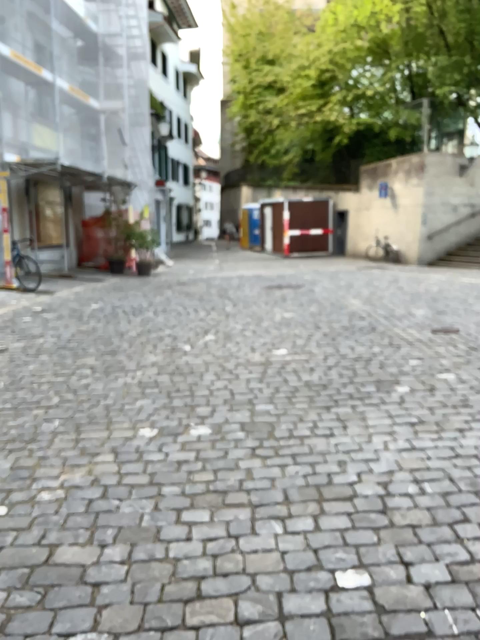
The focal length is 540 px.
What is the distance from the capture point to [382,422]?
11.3 ft

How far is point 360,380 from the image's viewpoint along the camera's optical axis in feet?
14.2

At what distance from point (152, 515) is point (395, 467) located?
4.21 feet

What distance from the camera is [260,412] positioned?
3.75 m

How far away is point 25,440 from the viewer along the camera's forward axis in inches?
136

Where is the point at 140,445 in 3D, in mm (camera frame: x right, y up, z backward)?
(-615, -773, -3277)

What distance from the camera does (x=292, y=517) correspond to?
2.44m

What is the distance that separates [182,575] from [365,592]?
689 millimetres

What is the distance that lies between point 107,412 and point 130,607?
80.4 inches

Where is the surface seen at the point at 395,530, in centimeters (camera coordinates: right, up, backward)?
(66, -91, -231)

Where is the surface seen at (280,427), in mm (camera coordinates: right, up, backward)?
(252, -706, -3471)

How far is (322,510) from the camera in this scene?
8.15 ft

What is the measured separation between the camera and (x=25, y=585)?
82.2 inches

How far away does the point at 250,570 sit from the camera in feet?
6.88

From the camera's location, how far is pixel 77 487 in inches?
110

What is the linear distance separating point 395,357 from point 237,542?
9.83 feet

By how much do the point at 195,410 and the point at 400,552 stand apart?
1.96m
